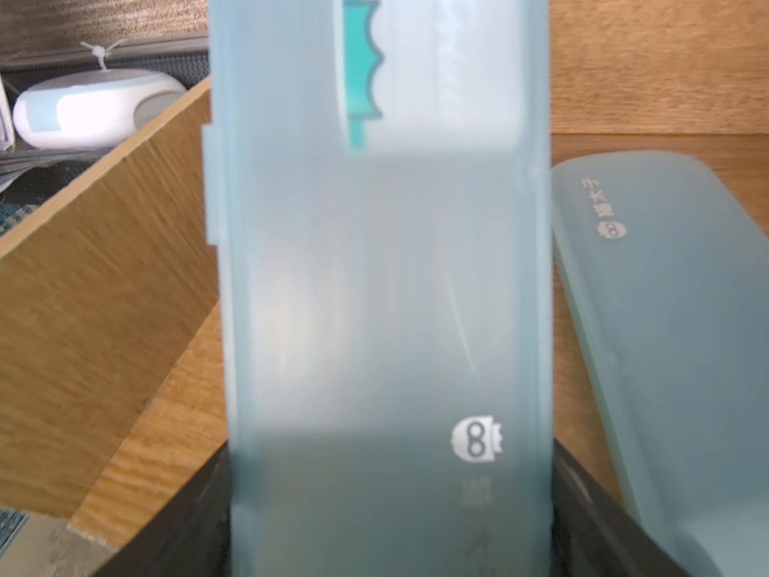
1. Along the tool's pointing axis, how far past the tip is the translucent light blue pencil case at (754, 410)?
0.9 cm along the approach axis.
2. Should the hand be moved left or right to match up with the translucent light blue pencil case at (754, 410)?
Right, no doubt.
